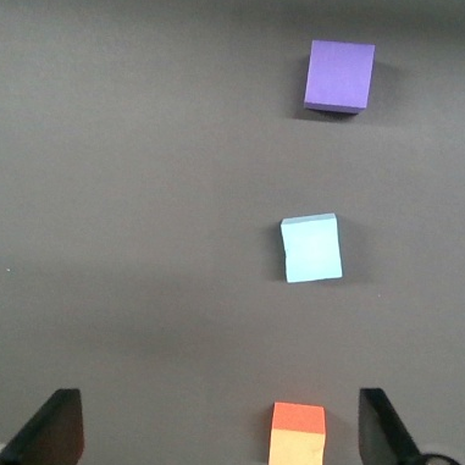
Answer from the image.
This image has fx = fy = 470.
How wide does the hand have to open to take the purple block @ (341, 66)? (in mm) About 60 millimeters, judging by the image.
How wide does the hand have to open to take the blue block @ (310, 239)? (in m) Best guess: 0.053 meters.
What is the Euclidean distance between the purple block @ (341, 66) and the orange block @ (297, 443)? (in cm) Estimated: 40.9 centimeters.
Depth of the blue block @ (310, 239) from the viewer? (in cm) Estimated at 48.1 centimeters.
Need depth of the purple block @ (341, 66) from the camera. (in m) 0.464 meters.
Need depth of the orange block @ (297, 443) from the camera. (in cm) Roughly 53.3 centimeters.
